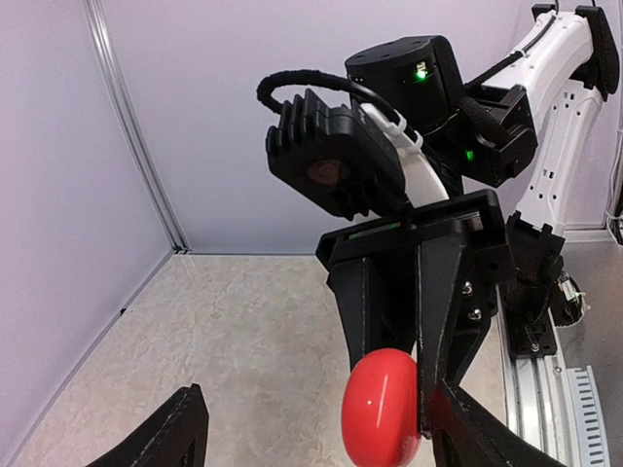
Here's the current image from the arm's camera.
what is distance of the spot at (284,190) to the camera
The depth is 70.9 cm.

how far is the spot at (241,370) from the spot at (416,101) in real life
Somewhere around 43.2 cm.

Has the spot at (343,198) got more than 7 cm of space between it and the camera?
Yes.

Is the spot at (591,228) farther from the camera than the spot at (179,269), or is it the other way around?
The spot at (179,269).

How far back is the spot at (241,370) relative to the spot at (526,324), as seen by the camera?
Something like 7.4 cm.

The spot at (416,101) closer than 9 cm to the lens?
No.

